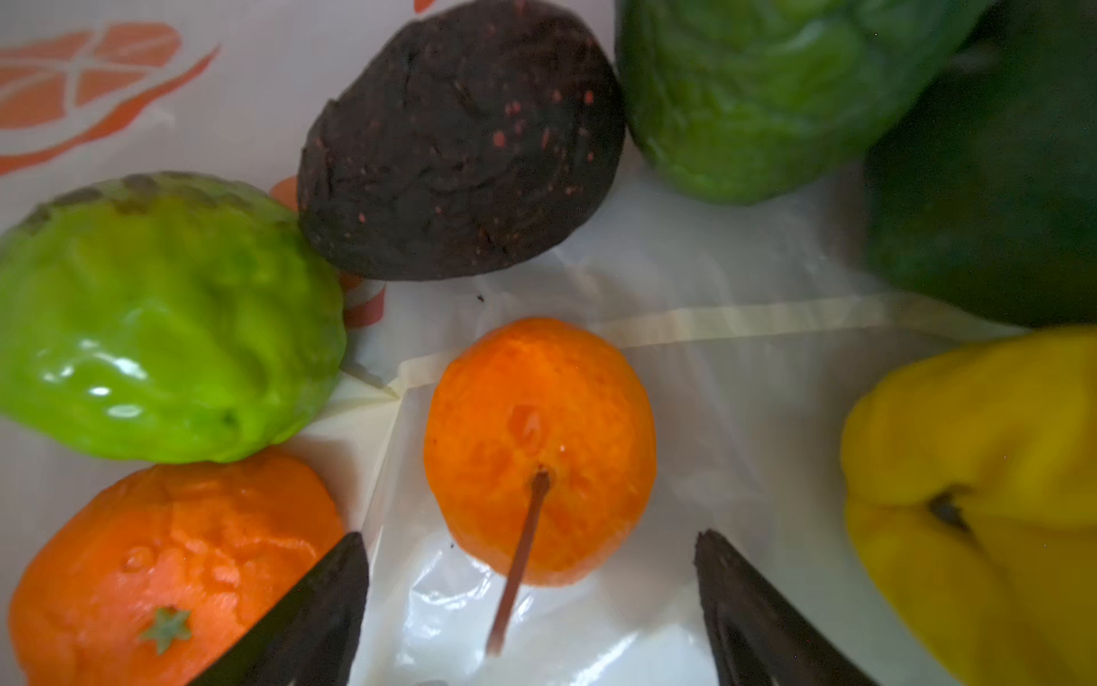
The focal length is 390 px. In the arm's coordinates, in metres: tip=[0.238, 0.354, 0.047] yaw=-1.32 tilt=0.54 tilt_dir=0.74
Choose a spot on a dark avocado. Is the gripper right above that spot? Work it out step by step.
Dark avocado: pixel (463, 153)
Going straight down, the gripper lands at: (533, 551)
Gap right in the image ≈ -0.007 m
Gap up in the image ≈ 0.082 m
Image right, in the arm's axes = (cos(yaw), sin(yaw)) = (cos(-1.32), sin(-1.32)) = (0.248, -0.969)
Image up, in the arm's axes = (-sin(yaw), cos(yaw)) = (0.969, 0.248)
Move = gap right * image right + gap up * image up = -0.007 * (0.248, -0.969) + 0.082 * (0.969, 0.248) = (0.078, 0.027) m
Goal = tip + move = (0.238, 0.354) + (0.078, 0.027) = (0.316, 0.381) m
Length of the move = sqrt(0.078^2 + 0.027^2) = 0.083 m
Lined up (within 0.02 m)? 0.083 >= 0.02, so no
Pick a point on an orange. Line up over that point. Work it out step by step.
Orange: pixel (539, 403)
Going straight down, the gripper lands at: (533, 551)
Gap right in the image ≈ 0.005 m
Gap up in the image ≈ 0.035 m
Image right, in the arm's axes = (cos(yaw), sin(yaw)) = (cos(-1.32), sin(-1.32)) = (0.248, -0.969)
Image up, in the arm's axes = (-sin(yaw), cos(yaw)) = (0.969, 0.248)
Move = gap right * image right + gap up * image up = 0.005 * (0.248, -0.969) + 0.035 * (0.969, 0.248) = (0.035, 0.004) m
Goal = tip + move = (0.238, 0.354) + (0.035, 0.004) = (0.273, 0.358) m
Length of the move = sqrt(0.035^2 + 0.004^2) = 0.035 m
Lined up before the move (within 0.02 m)? 0.035 >= 0.02, so no
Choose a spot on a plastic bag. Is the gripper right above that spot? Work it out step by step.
Plastic bag: pixel (740, 308)
Going straight down, the gripper lands at: (533, 551)
Gap right in the image ≈ 0.055 m
Gap up in the image ≈ 0.056 m
Image right, in the arm's axes = (cos(yaw), sin(yaw)) = (cos(-1.32), sin(-1.32)) = (0.248, -0.969)
Image up, in the arm's axes = (-sin(yaw), cos(yaw)) = (0.969, 0.248)
Move = gap right * image right + gap up * image up = 0.055 * (0.248, -0.969) + 0.056 * (0.969, 0.248) = (0.068, -0.039) m
Goal = tip + move = (0.238, 0.354) + (0.068, -0.039) = (0.306, 0.315) m
Length of the move = sqrt(0.068^2 + (-0.039)^2) = 0.078 m
Lined up (within 0.02 m)? 0.078 >= 0.02, so no
